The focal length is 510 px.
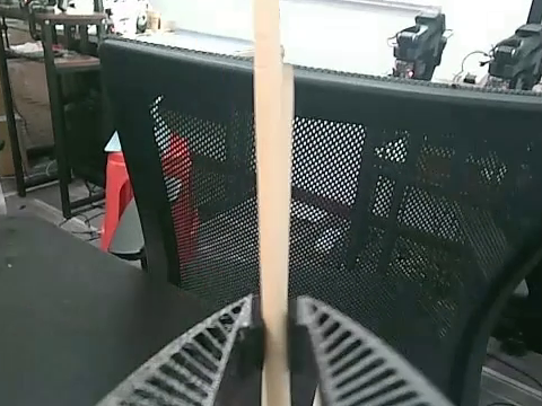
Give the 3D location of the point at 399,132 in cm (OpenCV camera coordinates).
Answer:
(9.7, -5.3, 38.5)

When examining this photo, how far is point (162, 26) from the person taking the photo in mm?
2333

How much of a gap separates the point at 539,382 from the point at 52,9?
2.019m

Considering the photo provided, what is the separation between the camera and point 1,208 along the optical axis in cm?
179.9

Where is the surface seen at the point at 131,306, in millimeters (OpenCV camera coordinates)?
(-129, 96, 482)

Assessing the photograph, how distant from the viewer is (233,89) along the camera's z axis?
40.4 centimetres

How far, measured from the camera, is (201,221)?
0.525 meters

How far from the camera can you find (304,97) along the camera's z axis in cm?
37.9

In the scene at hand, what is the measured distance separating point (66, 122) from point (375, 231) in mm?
1988

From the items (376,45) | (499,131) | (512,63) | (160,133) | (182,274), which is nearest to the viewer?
(499,131)

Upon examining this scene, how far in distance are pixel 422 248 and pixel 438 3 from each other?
5.285ft

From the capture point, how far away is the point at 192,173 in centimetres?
48.2

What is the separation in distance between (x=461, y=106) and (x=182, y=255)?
337mm

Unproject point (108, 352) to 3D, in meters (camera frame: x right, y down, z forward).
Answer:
(-0.133, 0.123, 0.426)

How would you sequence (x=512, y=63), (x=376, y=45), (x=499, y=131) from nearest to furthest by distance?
(x=499, y=131), (x=512, y=63), (x=376, y=45)

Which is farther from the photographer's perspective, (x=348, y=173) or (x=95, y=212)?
(x=95, y=212)

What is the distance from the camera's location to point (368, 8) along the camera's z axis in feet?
6.567

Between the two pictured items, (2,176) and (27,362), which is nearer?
(27,362)

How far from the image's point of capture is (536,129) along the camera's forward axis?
37.4cm

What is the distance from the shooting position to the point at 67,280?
51.6 cm

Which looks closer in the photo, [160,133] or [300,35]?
[160,133]

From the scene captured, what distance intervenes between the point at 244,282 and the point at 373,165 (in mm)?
207

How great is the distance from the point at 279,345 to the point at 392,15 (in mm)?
2038
